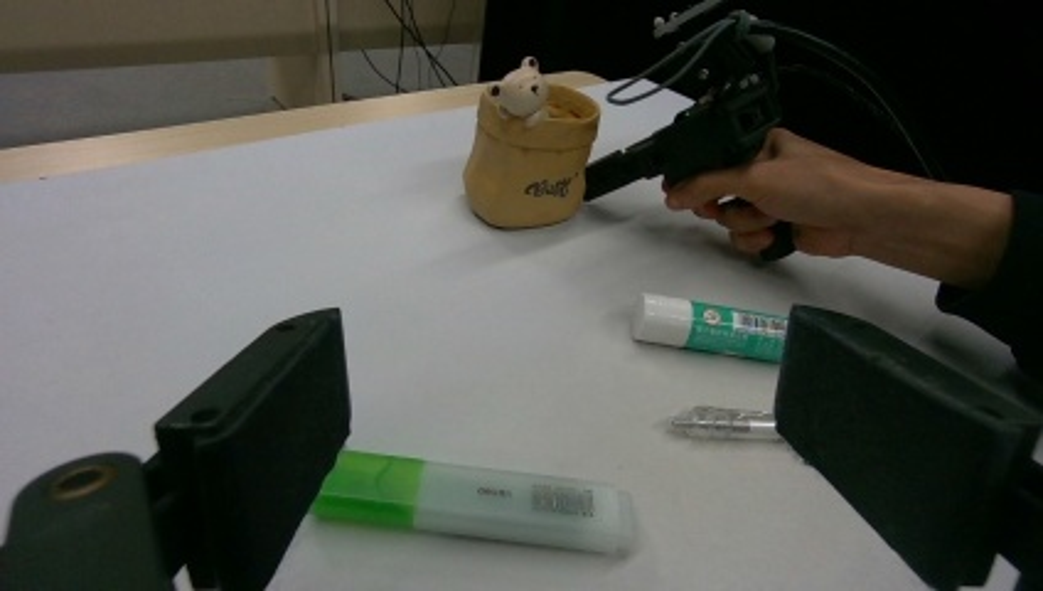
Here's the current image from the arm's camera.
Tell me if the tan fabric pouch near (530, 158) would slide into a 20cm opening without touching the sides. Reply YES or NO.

YES.

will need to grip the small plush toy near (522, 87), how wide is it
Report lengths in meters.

Approximately 0.029m.

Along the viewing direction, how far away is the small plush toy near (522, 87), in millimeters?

Approximately 311mm.

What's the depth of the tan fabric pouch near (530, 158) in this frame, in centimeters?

Approximately 33.3cm.

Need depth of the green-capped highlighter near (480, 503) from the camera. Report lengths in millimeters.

Approximately 193mm.

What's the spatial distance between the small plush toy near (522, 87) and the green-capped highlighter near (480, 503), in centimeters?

Approximately 22.9cm.

